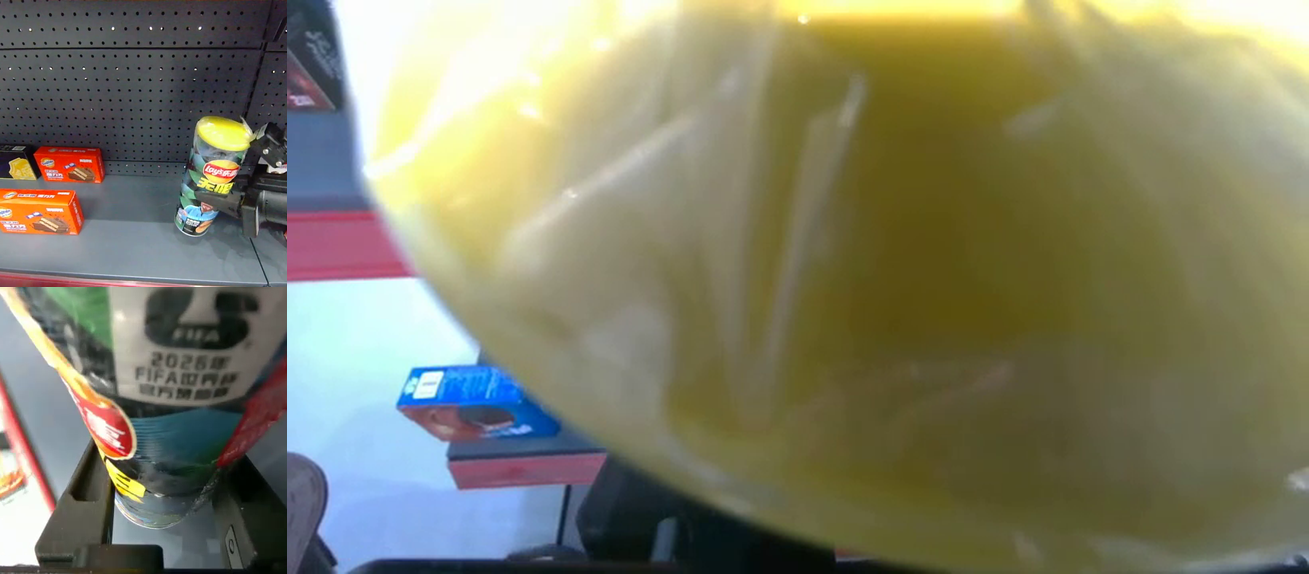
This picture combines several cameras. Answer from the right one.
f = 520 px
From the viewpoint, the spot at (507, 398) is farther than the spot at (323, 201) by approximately 0.282 metres.
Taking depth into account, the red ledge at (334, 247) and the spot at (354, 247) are 0.011 metres apart.
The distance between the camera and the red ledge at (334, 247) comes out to 0.281 metres.
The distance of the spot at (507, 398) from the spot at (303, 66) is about 0.357 metres.
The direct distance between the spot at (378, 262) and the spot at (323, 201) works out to 0.039 metres.
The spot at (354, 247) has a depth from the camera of 0.281 metres.
